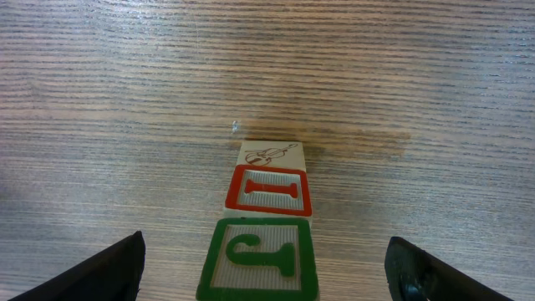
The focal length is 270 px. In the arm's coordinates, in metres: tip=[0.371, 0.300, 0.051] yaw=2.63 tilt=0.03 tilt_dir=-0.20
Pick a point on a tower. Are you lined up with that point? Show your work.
Tower: at (265, 219)
Where the gripper would land: (269, 166)
Gap right in the image ~ 0.000 m
Gap up in the image ~ 0.014 m (as if seen from straight overhead; perspective puts the point's pixel below the landing spot)
Image right, in the arm's axes = (cos(yaw), sin(yaw)) = (cos(2.63), sin(2.63)) = (-0.872, 0.490)
Image up, in the arm's axes = (-sin(yaw), cos(yaw)) = (-0.490, -0.872)
Move = gap right * image right + gap up * image up = 0.000 * (-0.872, 0.490) + 0.014 * (-0.490, -0.872) = (-0.007, -0.012) m
New position = tip + move = (0.371, 0.300) + (-0.007, -0.012) = (0.364, 0.288) m
Length of the move = sqrt((-0.007)**2 + (-0.012)**2) = 0.014 m
Lined up (within 0.02 m)? 0.014 < 0.02, so yes
